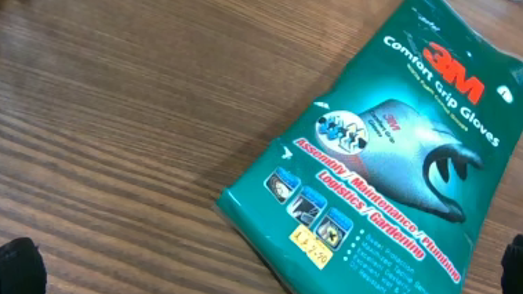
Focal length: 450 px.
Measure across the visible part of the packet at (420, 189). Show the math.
Real span ≈ 12.9 cm
Endpoints: (321, 97), (476, 242)
Span in pixels = √((476 - 321)² + (242 - 97)²) = 212 px
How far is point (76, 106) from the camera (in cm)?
22.9
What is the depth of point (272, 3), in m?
0.329
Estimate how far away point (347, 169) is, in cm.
24.4
